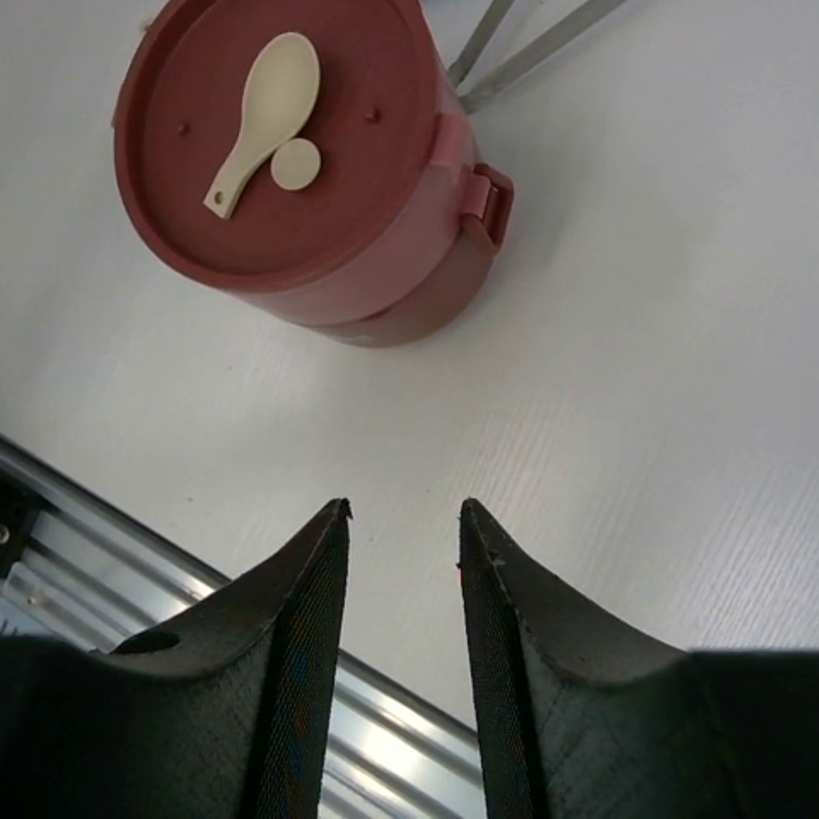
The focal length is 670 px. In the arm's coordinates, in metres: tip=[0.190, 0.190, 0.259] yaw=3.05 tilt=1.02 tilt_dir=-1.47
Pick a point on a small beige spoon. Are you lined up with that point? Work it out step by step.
Small beige spoon: at (285, 75)
Where the gripper would land if lowered straight down: (530, 501)
Gap right in the picture: about -0.072 m
Gap up in the picture: about 0.165 m
Picture right, in the arm's axes = (cos(yaw), sin(yaw)) = (cos(3.05), sin(3.05)) = (-0.996, 0.091)
Picture up, in the arm's axes = (-sin(yaw), cos(yaw)) = (-0.091, -0.996)
Move = gap right * picture right + gap up * picture up = -0.072 * (-0.996, 0.091) + 0.165 * (-0.091, -0.996) = (0.057, -0.171) m
New position = tip + move = (0.190, 0.190) + (0.057, -0.171) = (0.247, 0.019) m
Distance to move = sqrt(0.057^2 + (-0.171)^2) = 0.180 m
Lined up (within 0.02 m)? 0.180 >= 0.02, so no
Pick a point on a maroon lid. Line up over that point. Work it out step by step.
Maroon lid: at (180, 106)
Where the gripper would land if lowered straight down: (530, 501)
Gap right in the picture: about -0.130 m
Gap up in the picture: about 0.170 m
Picture right, in the arm's axes = (cos(yaw), sin(yaw)) = (cos(3.05), sin(3.05)) = (-0.996, 0.091)
Picture up, in the arm's axes = (-sin(yaw), cos(yaw)) = (-0.091, -0.996)
Move = gap right * picture right + gap up * picture up = -0.130 * (-0.996, 0.091) + 0.170 * (-0.091, -0.996) = (0.114, -0.181) m
New position = tip + move = (0.190, 0.190) + (0.114, -0.181) = (0.304, 0.009) m
Distance to move = sqrt(0.114^2 + (-0.181)^2) = 0.214 m
Lined up already (within 0.02 m)? 0.214 >= 0.02, so no
